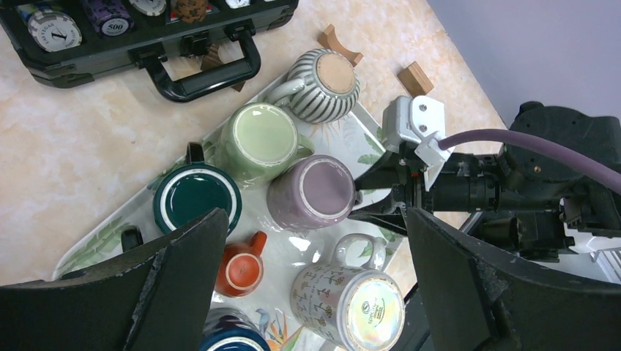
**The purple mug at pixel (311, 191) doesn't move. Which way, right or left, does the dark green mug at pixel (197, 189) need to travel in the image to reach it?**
Right.

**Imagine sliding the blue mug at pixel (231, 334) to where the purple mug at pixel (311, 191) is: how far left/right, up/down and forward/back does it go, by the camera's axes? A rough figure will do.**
Right 0.07m / up 0.13m / forward 0.06m.

